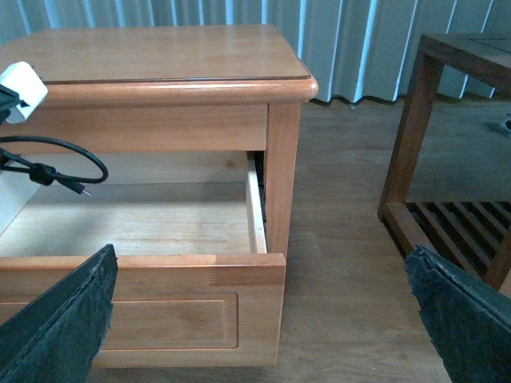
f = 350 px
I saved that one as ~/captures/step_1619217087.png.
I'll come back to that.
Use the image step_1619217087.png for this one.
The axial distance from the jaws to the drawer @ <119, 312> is 129 mm.
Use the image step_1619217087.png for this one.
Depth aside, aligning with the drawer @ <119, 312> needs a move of 103 mm to the left and 188 mm down.
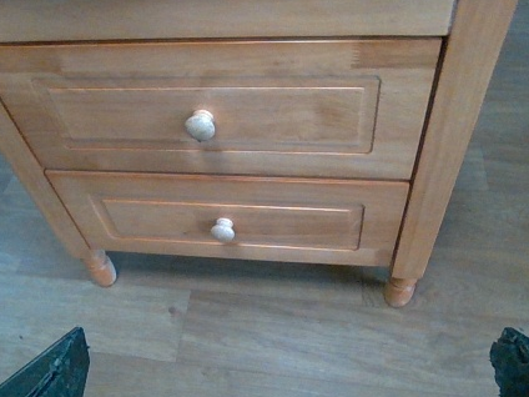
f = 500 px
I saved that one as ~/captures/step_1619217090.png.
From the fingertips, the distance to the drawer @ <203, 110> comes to 345 mm.
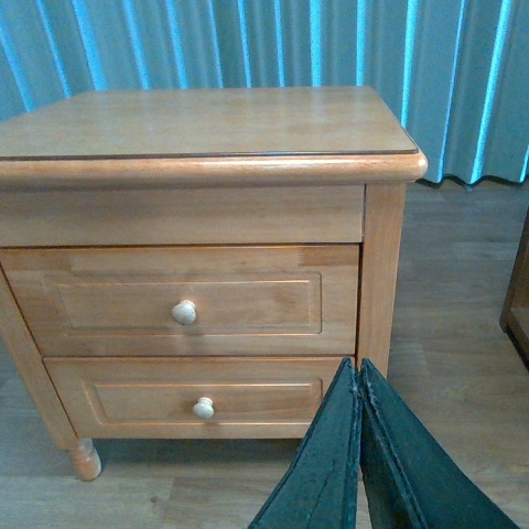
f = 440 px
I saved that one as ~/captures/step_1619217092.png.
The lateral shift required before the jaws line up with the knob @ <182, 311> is 141 mm to the left.
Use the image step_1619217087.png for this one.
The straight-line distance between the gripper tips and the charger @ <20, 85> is 298 mm.
